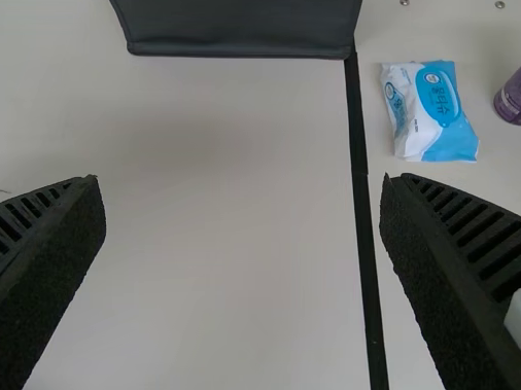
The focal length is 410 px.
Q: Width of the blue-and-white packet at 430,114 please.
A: roughly 8.3 centimetres
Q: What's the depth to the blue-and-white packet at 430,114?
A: roughly 44.2 centimetres
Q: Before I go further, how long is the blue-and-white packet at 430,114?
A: roughly 11.8 centimetres
